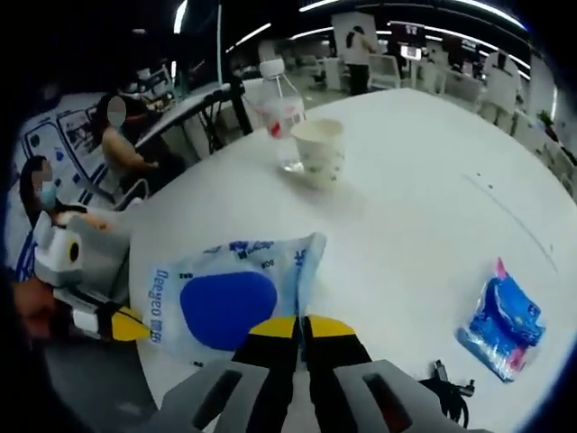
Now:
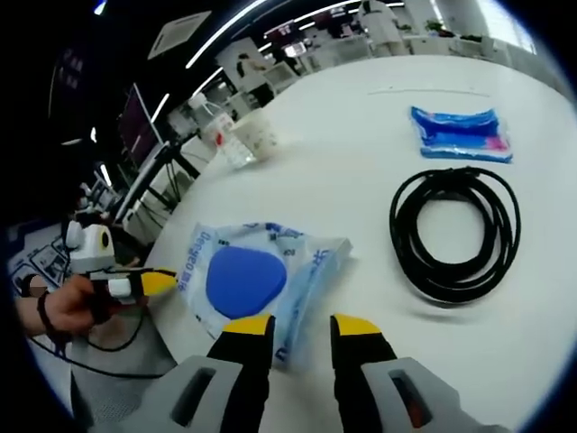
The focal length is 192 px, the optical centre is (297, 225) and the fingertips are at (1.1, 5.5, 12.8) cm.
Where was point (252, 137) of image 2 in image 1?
[313, 160]
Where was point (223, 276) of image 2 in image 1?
[200, 309]
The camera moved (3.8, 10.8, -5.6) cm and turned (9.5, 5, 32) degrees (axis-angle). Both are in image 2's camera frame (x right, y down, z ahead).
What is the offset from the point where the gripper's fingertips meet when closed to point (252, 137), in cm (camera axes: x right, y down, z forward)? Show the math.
Same point in image 1: (313, 160)
Lens distortion: too large to triangulate
Depth by eye ~ 28.3 cm
Right of the camera ~ -7.2 cm
Down from the camera ~ -14.4 cm
From the fingertips = (right, down, depth) - fingertips = (-7.2, -14.4, 28.3) - (1.1, 5.5, 12.8) = (-8.3, -19.9, 15.5) cm
Would closing now pinch that exact spot? no
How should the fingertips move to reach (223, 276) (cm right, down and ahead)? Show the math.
Same point in image 1: (200, 309)
Lens distortion: too large to triangulate
Depth by eye ~ 18.6 cm
Right of the camera ~ -7.8 cm
Down from the camera ~ 5.4 cm
From the fingertips = (right, down, depth) - fingertips = (-7.8, 5.4, 18.6) - (1.1, 5.5, 12.8) = (-8.9, -0.1, 5.8) cm
Would closing now pinch that exact spot? no
